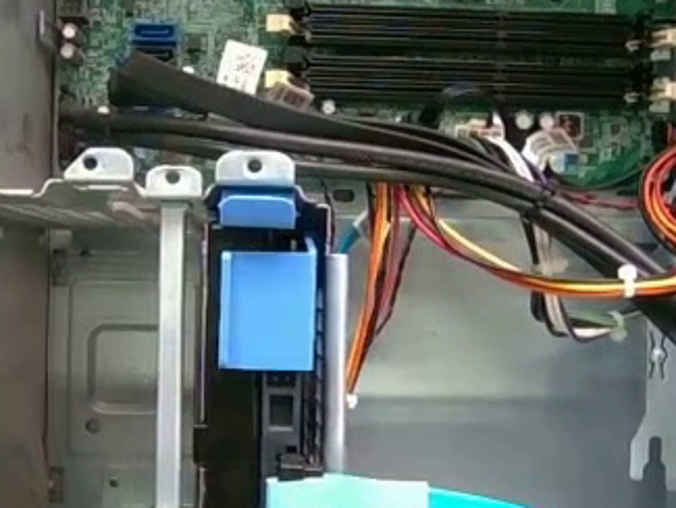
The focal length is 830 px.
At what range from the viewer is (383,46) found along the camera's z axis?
0.322 meters

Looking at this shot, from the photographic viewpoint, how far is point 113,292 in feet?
1.078

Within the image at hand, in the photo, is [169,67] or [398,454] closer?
[169,67]

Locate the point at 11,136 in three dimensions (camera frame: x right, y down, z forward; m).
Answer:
(-0.105, -0.038, 0.259)

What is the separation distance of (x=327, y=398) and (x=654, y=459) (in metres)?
0.160

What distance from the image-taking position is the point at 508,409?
13.70 inches

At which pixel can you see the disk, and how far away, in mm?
(267, 315), 181 mm

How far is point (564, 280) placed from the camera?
0.820 feet

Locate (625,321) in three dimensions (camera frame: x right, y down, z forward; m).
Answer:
(0.107, 0.026, 0.317)

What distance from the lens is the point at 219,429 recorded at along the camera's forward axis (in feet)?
0.601

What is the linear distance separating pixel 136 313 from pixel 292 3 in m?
0.135

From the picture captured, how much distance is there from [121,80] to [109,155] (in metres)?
0.097

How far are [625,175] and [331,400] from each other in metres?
0.196

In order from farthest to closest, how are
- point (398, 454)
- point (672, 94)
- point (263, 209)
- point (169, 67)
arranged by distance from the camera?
point (398, 454)
point (672, 94)
point (169, 67)
point (263, 209)

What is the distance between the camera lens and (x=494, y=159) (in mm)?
275

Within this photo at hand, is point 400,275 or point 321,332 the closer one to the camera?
point 321,332

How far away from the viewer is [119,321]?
329 millimetres

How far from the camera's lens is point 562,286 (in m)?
0.249

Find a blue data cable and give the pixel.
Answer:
(412, 506)
